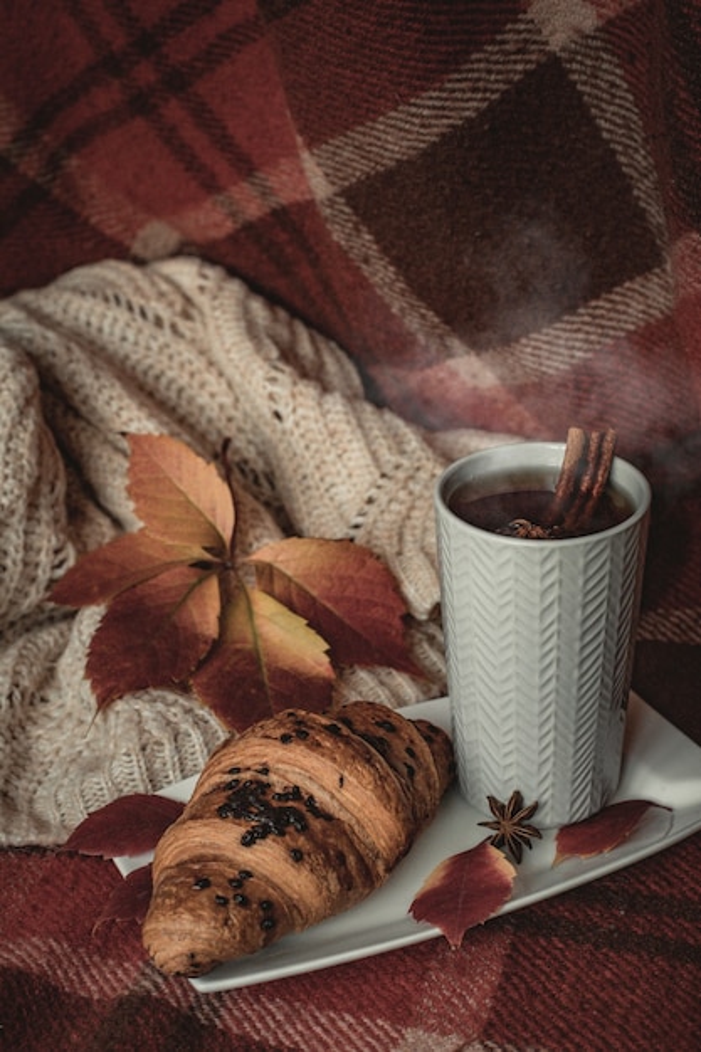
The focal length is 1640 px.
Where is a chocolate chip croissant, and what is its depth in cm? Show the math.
Location: (291, 829)
Edge pixels: (147, 943), (429, 725)
Size in pixels = √((429 - 147)² + (943 - 725)²) = 356 px
Physical size ≈ 13.0 cm
Depth = focal length × physical size / size in pixels = 1640 × 13.0 / 356 = 59.9 cm
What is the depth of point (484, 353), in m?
0.837
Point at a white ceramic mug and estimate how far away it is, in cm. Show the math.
Location: (540, 641)
Edge pixels: (533, 442), (543, 825)
Size in pixels = √((543 - 533)² + (825 - 442)²) = 383 px
Physical size ≈ 14.6 cm
Depth = focal length × physical size / size in pixels = 1640 × 14.6 / 383 = 62.5 cm
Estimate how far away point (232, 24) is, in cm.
83.3
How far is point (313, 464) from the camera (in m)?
0.834
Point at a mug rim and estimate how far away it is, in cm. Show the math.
Location: (543, 457)
Edge pixels: (436, 481), (651, 499)
Size in pixels = √((651 - 436)² + (499 - 481)²) = 216 px
Physical size ≈ 8.3 cm
Depth = focal length × physical size / size in pixels = 1640 × 8.3 / 216 = 63.0 cm
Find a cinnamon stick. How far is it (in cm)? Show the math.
Location: (574, 488)
Edge pixels: (542, 538), (611, 429)
Size in pixels = √((611 - 542)² + (538 - 429)²) = 129 px
Physical size ≈ 5.0 cm
Depth = focal length × physical size / size in pixels = 1640 × 5.0 / 129 = 63.6 cm
